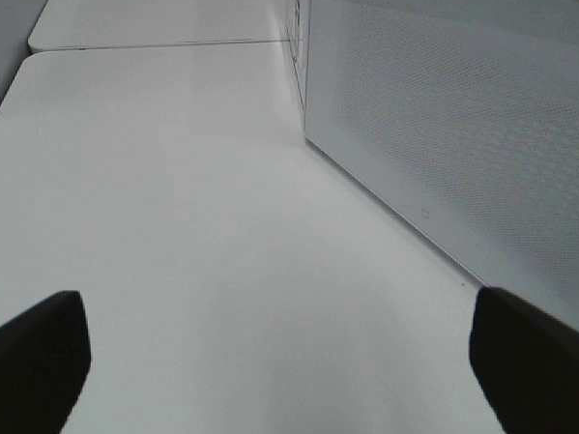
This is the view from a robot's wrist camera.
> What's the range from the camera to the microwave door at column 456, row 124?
Close to 33.5 cm.
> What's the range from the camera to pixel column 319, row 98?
Close to 46.5 cm.
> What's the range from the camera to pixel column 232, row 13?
Close to 70.7 cm.
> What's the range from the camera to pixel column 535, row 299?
Close to 34.8 cm.
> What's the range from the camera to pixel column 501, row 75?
Close to 28.9 cm.
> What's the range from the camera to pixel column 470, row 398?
Close to 34.5 cm.
